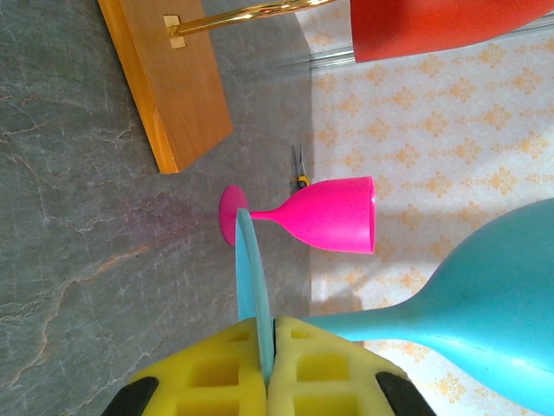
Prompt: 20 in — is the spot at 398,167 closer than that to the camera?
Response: nope

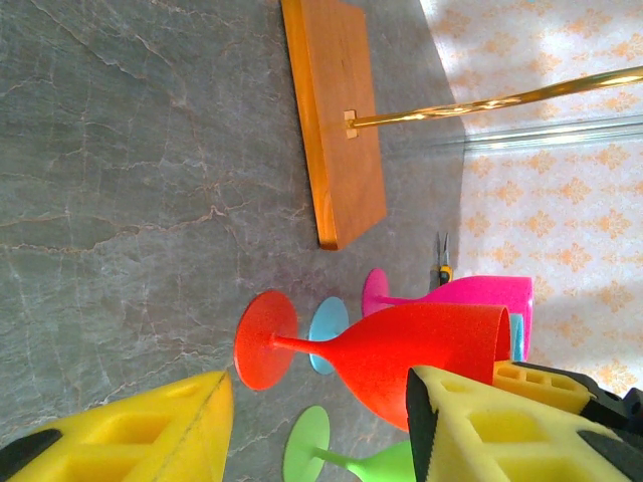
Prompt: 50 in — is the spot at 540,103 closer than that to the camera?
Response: yep

